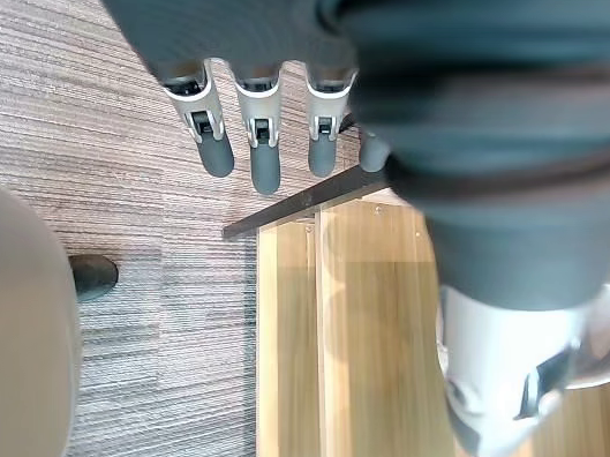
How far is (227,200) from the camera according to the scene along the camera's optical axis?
597mm

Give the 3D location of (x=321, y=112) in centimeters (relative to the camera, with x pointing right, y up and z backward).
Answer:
(0.6, 4.2, -12.6)

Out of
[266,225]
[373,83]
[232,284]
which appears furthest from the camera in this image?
[232,284]

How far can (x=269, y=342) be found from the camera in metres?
0.506

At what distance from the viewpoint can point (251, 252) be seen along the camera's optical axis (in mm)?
608

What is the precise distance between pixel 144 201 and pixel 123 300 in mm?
150

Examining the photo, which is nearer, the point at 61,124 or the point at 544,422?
the point at 544,422

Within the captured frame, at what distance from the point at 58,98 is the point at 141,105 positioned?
4.26 inches

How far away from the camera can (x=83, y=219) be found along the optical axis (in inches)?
18.94

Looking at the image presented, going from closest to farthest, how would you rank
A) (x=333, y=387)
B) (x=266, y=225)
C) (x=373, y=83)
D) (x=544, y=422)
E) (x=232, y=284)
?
(x=373, y=83), (x=544, y=422), (x=333, y=387), (x=266, y=225), (x=232, y=284)

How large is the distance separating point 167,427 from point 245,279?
24.6cm

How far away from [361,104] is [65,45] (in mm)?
624

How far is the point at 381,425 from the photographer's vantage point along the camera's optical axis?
36.0cm

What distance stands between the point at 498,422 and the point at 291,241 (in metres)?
0.477

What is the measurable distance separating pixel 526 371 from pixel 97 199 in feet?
1.819

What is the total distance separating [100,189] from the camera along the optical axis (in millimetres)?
497

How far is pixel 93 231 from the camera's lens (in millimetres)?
486

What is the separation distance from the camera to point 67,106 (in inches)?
19.29

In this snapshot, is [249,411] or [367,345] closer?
[367,345]

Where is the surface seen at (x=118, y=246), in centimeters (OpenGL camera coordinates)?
(-27.2, -2.6, -49.9)

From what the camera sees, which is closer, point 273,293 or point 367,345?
point 367,345

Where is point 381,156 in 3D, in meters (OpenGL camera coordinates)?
(0.031, 0.029, -0.140)

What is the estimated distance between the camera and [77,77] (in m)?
0.502
